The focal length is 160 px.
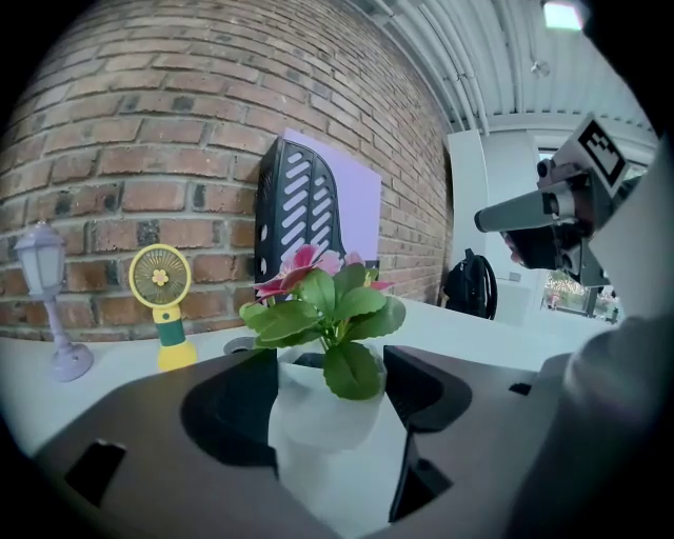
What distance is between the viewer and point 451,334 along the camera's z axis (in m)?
0.275

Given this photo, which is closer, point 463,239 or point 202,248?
point 202,248

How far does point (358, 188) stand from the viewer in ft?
0.962

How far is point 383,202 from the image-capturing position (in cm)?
50.4

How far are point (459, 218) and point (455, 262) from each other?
33.2 centimetres

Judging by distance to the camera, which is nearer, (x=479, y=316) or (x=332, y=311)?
(x=332, y=311)

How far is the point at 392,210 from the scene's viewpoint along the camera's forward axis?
0.544m

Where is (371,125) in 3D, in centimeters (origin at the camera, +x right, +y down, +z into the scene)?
(11.4, -48.1, 41.9)

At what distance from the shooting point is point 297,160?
20.6 cm

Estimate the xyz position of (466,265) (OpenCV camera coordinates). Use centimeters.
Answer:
(69.1, -1.9, 71.8)

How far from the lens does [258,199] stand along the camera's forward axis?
0.244m

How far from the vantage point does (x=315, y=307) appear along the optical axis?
0.274 ft

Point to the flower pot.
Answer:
[316,411]

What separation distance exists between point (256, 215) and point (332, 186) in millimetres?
140

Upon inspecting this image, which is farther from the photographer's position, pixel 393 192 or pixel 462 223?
pixel 462 223

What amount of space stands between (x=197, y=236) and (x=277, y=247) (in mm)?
140

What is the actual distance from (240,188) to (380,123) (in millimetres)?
554

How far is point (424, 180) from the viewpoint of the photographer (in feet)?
2.428
